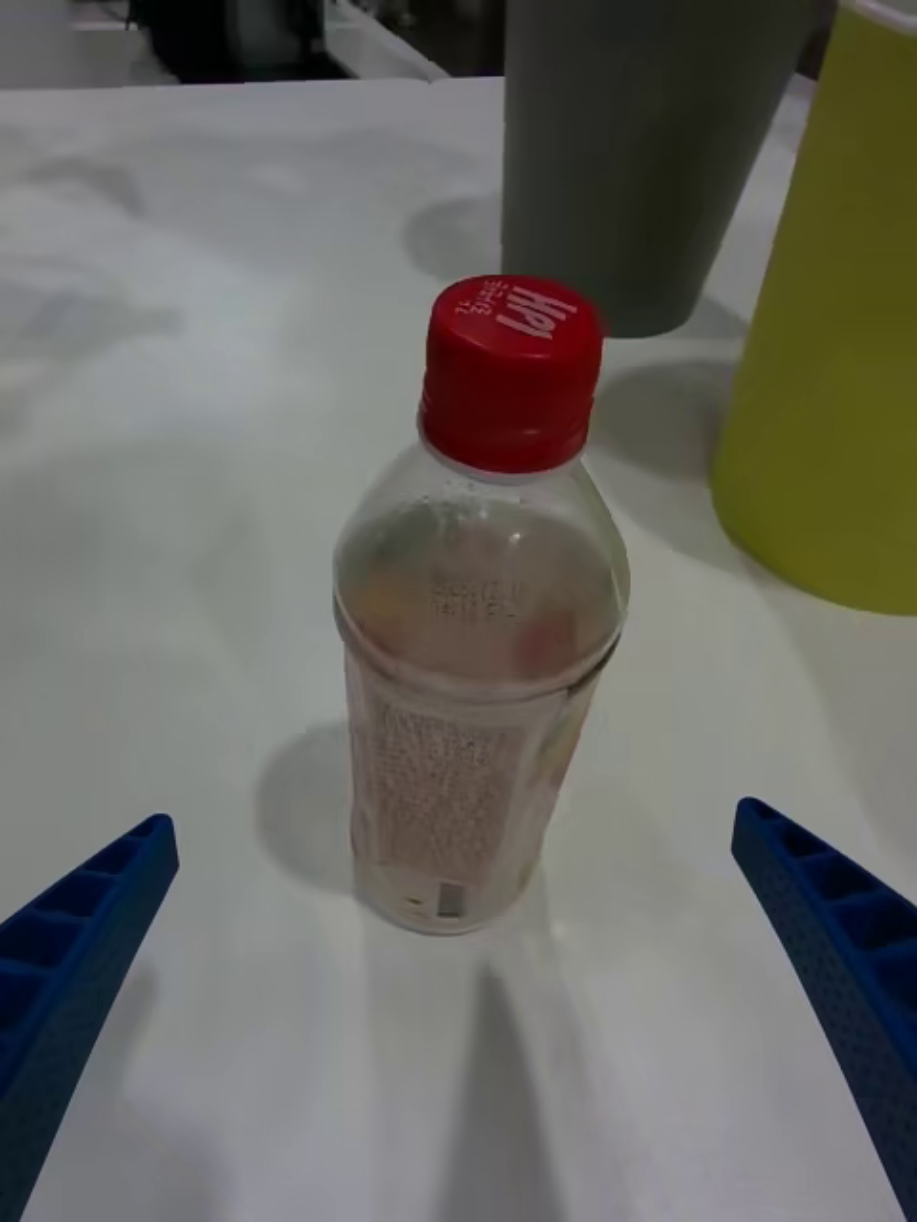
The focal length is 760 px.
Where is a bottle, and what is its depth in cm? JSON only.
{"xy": [476, 613], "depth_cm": 14.6}
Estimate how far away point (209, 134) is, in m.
0.77
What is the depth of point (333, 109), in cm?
85.4
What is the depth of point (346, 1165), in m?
0.21
